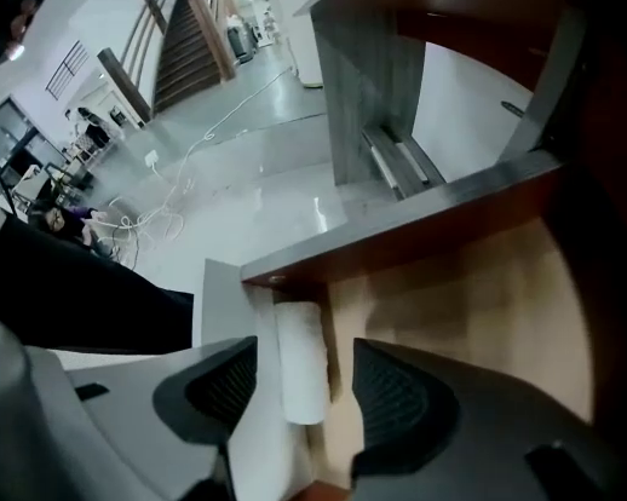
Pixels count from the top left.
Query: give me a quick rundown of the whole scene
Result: The gripper is over an open drawer or tray-like compartment with a white cylinder in it. Behind it is a shiny pale floor with loose white cable, and a staircase at the top. A person is down low at the left, with more clutter in the background.
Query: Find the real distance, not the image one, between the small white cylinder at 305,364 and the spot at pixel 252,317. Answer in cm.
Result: ~5.3 cm
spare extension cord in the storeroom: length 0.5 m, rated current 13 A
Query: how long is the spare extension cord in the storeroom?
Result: The spare extension cord is 0.5 m long.
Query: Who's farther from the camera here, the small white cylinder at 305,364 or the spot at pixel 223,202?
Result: the spot at pixel 223,202
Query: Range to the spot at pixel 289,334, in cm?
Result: ~13.0 cm
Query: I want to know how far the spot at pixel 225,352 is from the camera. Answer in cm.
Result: ~7.1 cm
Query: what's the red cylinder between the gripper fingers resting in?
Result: It's white, not red; it's in the open compartment.
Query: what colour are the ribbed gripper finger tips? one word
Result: Black
